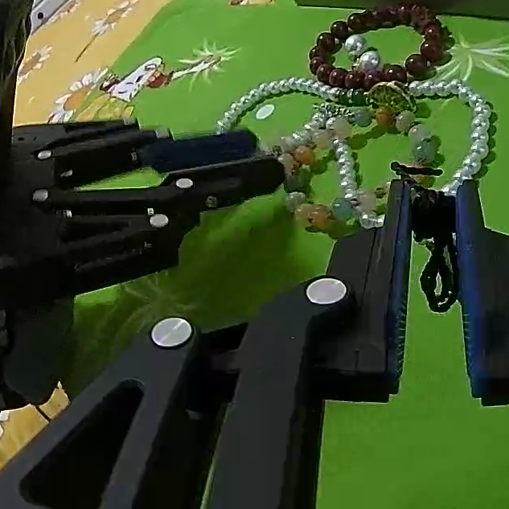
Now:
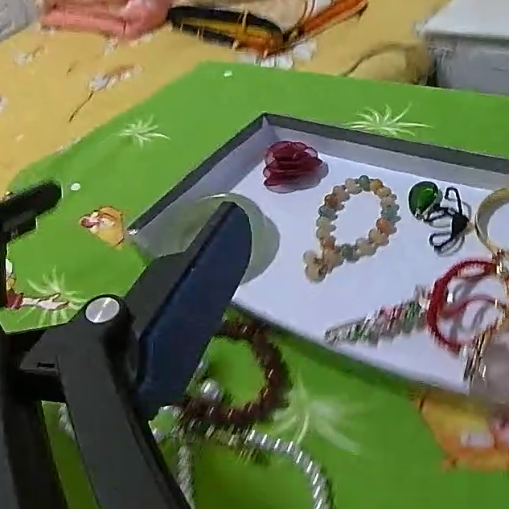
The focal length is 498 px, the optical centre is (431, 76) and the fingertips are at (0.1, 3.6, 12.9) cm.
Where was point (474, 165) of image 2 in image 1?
out of view
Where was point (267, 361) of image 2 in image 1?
[426, 24]
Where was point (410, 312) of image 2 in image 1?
out of view
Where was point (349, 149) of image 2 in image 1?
out of view
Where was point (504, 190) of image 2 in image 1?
out of view
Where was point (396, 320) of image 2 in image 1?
out of view
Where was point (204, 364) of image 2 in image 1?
[362, 44]
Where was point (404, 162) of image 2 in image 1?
out of view
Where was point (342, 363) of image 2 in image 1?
[501, 14]
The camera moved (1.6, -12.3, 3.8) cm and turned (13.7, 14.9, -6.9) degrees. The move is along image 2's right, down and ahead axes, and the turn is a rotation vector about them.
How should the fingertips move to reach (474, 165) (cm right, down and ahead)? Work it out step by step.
Same point in image 1: out of view, so can't triangulate
Depth ≈ 34.4 cm
Right of the camera = (x - centre x) · depth / focal length = (474 - 431) · 34.4 / 498 = 3.0 cm
Down from the camera = (y - centre y) · depth / focal length = (165 - 76) · 34.4 / 498 = 6.1 cm
Offset = (right, down, depth) - fingertips = (3.0, 6.1, 34.4) - (0.1, 3.6, 12.9) = (2.9, 2.5, 21.5) cm
Is that point where the fingertips would close? no
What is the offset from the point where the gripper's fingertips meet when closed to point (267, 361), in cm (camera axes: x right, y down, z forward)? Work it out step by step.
Same point in image 1: (426, 24)
Lens distortion: too large to triangulate
Depth ≈ 22.8 cm
Right of the camera ≈ -8.9 cm
Down from the camera ≈ 15.5 cm
Offset = (right, down, depth) - fingertips = (-8.9, 15.5, 22.8) - (0.1, 3.6, 12.9) = (-9.0, 11.9, 9.9) cm
Is that point where the fingertips would close? no
